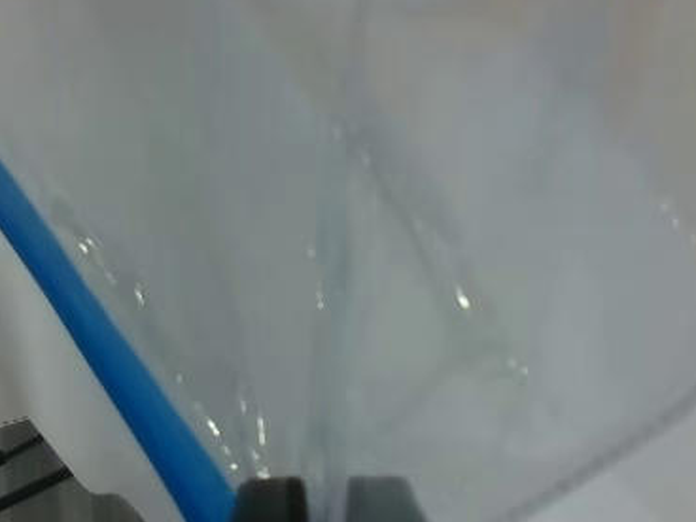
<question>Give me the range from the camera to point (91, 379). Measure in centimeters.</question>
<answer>53.3</answer>
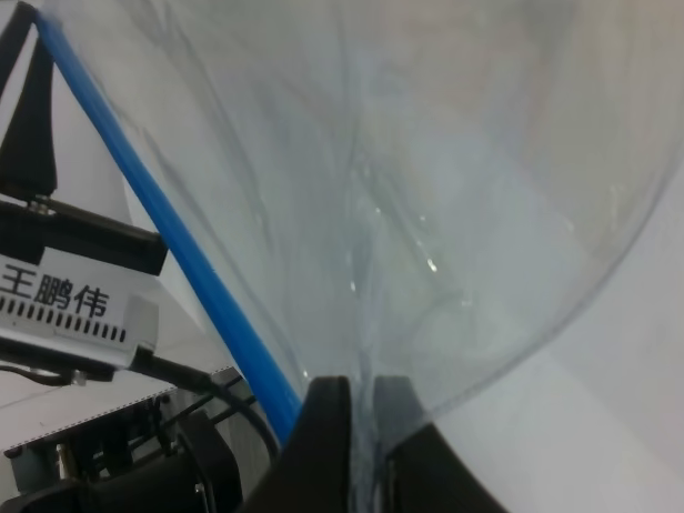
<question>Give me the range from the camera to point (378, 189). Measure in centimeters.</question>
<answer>31.8</answer>
